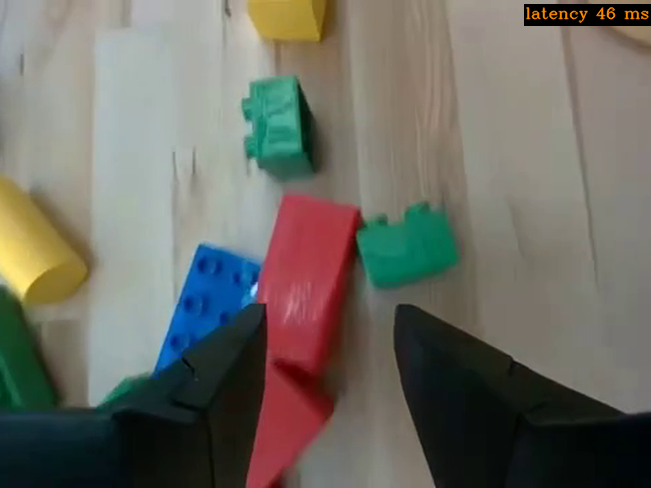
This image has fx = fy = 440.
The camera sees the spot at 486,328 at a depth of 18 centimetres.
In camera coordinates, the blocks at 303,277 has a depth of 16 centimetres.
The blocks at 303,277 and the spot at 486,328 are 8 centimetres apart.
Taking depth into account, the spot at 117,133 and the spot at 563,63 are 20 centimetres apart.
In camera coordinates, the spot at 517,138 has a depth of 19 centimetres.
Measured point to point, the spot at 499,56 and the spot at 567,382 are 14 centimetres apart.
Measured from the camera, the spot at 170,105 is 21 centimetres away.
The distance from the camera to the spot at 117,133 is 21 centimetres.
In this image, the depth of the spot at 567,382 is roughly 17 centimetres.
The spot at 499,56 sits 19 centimetres from the camera.
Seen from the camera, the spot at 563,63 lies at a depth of 19 centimetres.
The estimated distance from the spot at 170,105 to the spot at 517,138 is 16 centimetres.
